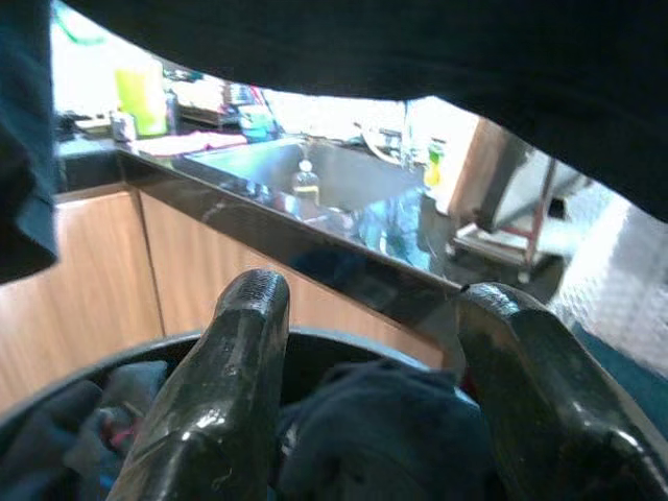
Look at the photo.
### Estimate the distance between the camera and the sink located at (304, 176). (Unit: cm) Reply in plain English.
The picture puts the sink located at (304, 176) at a depth of 113.9 centimetres.

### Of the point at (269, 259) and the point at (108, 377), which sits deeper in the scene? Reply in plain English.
Of the point at (269, 259) and the point at (108, 377), the one with the larger depth is the point at (269, 259).

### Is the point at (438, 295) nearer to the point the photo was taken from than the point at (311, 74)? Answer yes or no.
No.

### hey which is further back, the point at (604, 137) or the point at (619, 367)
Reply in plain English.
Checking the point at (604, 137) against the point at (619, 367), the farther from the camera turns out to be the point at (619, 367).

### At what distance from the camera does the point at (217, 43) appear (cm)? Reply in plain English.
In camera coordinates, the point at (217, 43) has a depth of 15.2 centimetres.

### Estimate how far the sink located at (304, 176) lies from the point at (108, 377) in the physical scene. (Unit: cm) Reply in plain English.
Between the point at (108, 377) and the sink located at (304, 176), the distance is 92.9 centimetres.

